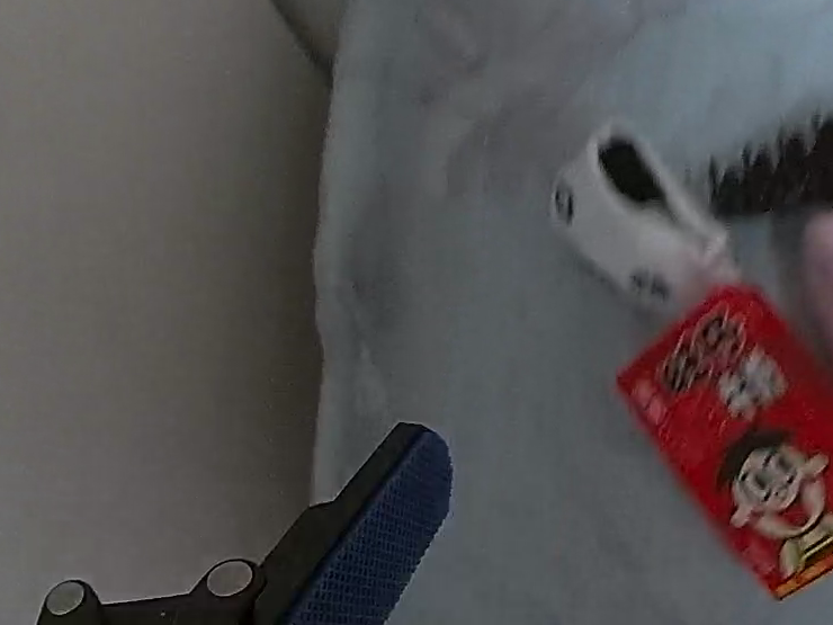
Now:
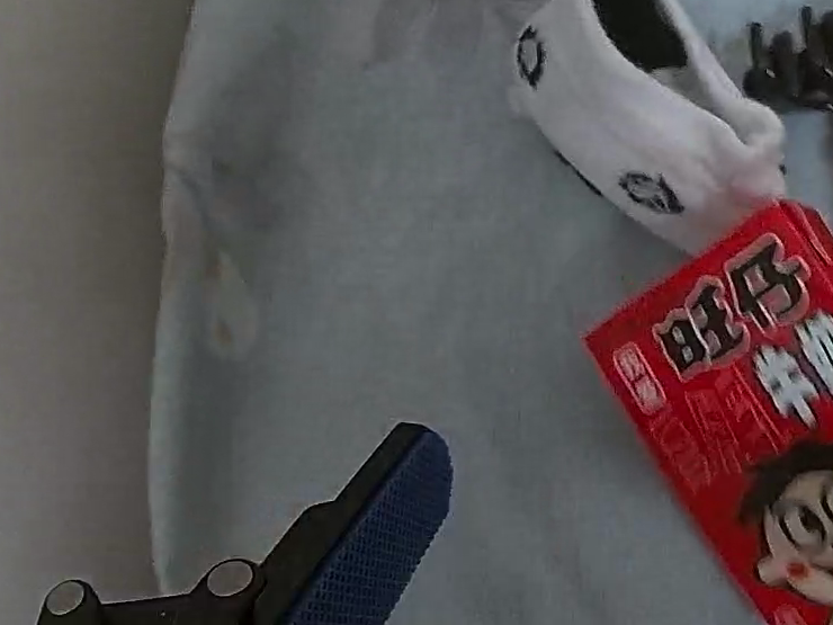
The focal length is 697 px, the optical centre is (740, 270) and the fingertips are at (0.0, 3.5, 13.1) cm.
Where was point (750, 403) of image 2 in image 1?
[716, 411]
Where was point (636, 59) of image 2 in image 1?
[633, 198]
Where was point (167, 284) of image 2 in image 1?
[325, 373]
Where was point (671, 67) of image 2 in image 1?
[656, 201]
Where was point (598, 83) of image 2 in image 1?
[609, 217]
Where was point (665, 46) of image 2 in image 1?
[651, 190]
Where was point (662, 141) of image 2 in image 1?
[653, 251]
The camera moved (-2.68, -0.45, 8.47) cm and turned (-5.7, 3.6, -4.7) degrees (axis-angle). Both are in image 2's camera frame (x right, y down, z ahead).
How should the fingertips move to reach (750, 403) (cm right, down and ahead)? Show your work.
Same point in image 1: (716, 411)
Lens distortion: small
Without the rotation = (716, 411) rotated by (5.7, -3.6, 4.7) degrees = (664, 336)
Shift in x = 664 - 750 = -86 px
Pixels from centre = 664 - 740 = -76 px
Depth = (focal length * move right - pixels from centre * move ahead) / shift = (697 * (-2.68) - (-76) * 8.47) / (-86) = (-1867.96 - (-643.72)) / (-86) = -1224.24 / (-86) = 14.2 cm
Right of the camera = (x - centre x) * depth / focal length = (750 - 740) * 14.2 / 697 = 0.2 cm
Down from the camera = (y - centre y) * depth / focal length = (403 - 270) * 14.2 / 697 = 2.7 cm
From the fingertips = (right, down, depth) - fingertips = (0.2, 2.7, 14.2) - (0.0, 3.5, 13.1) = (0.2, -0.8, 1.1) cm
Between the fingers? maybe
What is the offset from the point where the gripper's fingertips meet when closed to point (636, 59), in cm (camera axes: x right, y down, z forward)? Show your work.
Same point in image 1: (633, 198)
Lens distortion: too large to triangulate
Depth ~ 15.6 cm
Right of the camera ~ -2.4 cm
Down from the camera ~ -4.9 cm
From the fingertips = (right, down, depth) - fingertips = (-2.4, -4.9, 15.6) - (0.0, 3.5, 13.1) = (-2.4, -8.4, 2.5) cm
Between the fingers? no
